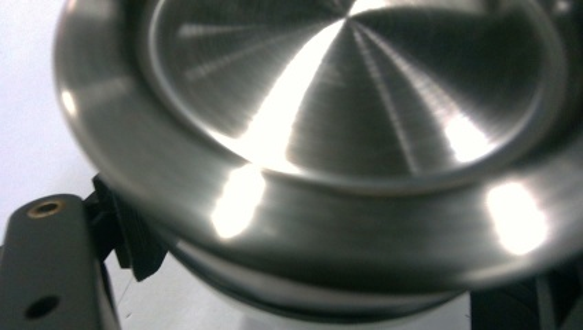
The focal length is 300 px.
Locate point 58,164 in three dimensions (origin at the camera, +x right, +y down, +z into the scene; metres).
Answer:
(-0.166, -0.001, 0.211)

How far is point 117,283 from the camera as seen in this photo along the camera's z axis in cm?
17.5

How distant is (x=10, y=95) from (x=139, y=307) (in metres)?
0.206

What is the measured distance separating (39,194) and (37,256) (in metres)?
0.184

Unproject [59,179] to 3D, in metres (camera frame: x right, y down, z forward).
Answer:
(-0.161, 0.010, 0.205)

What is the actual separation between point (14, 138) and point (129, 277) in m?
0.144

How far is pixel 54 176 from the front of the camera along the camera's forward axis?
206 millimetres

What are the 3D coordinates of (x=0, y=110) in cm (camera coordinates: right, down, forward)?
(-22.5, -4.2, 23.0)

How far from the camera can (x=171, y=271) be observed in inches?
7.12

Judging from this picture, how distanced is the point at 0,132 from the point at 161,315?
187 millimetres

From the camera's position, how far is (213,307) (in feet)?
0.568

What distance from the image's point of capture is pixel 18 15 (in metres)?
0.285

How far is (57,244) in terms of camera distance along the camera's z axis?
2.41 inches

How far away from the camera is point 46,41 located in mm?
271

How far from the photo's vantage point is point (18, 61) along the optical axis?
25.7 cm

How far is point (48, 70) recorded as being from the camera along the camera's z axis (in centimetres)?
25.4
